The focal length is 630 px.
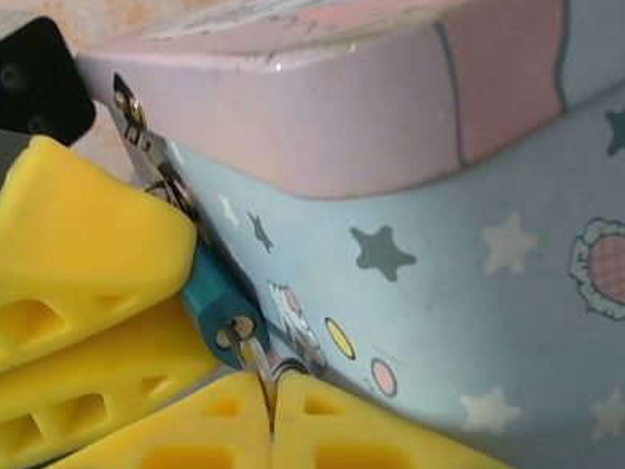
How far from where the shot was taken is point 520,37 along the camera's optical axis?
0.06m

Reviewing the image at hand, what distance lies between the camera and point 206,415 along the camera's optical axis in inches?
3.15

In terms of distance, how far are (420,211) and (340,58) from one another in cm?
1.8

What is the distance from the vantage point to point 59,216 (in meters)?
0.11

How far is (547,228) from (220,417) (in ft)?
0.15

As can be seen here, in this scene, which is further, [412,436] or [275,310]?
[275,310]

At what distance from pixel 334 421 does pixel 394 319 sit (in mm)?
16

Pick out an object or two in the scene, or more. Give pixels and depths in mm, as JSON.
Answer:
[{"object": "pink lid", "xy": [396, 66], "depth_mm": 54}, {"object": "padlock", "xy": [219, 300], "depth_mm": 114}, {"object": "thin key", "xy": [254, 356], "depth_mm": 120}]

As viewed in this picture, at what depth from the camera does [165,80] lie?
9.2cm

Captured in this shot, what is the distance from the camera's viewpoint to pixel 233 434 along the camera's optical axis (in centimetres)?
7.5

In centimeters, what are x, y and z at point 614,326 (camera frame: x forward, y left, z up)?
(7.7, -3.6, -1.1)

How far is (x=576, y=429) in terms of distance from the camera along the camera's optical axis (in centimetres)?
8.0

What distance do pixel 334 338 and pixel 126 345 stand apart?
5.4 centimetres

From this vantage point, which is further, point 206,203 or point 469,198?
point 206,203

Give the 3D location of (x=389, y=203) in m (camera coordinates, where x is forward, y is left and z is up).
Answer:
(0.064, -0.008, 0.003)

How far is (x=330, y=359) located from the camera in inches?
3.59

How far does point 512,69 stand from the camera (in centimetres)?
5.7
